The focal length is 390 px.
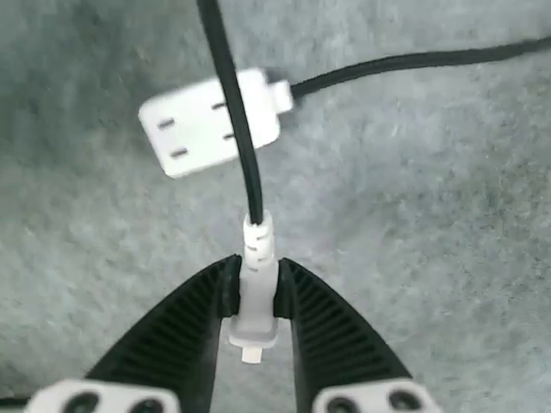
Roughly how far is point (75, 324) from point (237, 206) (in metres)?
0.115

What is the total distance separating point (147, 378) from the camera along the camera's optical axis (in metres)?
0.074

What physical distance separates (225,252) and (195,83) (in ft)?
0.267

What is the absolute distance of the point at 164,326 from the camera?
87 mm

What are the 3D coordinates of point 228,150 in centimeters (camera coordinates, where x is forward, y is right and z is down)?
(15.3, -2.2, -2.2)

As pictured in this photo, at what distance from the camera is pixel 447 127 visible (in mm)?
169

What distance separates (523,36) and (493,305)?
0.134 meters

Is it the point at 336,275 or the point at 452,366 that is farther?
the point at 452,366

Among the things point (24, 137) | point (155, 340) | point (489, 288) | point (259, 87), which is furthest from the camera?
point (489, 288)

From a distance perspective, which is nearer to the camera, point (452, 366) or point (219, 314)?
point (219, 314)

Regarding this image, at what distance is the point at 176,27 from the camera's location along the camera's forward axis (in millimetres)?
152

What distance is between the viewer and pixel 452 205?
185mm

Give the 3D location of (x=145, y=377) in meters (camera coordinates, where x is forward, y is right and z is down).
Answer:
(0.074, -0.026, 0.033)

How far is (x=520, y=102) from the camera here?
0.165 metres

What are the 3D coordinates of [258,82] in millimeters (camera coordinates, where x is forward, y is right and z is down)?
(145, -9, -47)

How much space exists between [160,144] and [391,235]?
0.115 meters

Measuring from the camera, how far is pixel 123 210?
18.5 centimetres

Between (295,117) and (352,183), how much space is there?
4.1cm

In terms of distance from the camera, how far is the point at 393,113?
0.546 ft

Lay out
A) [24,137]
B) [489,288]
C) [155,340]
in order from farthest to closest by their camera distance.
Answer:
[489,288] > [24,137] > [155,340]

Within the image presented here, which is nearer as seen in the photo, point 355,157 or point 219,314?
point 219,314

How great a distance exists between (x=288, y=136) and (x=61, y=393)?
129 mm

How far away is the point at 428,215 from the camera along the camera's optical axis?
187 mm
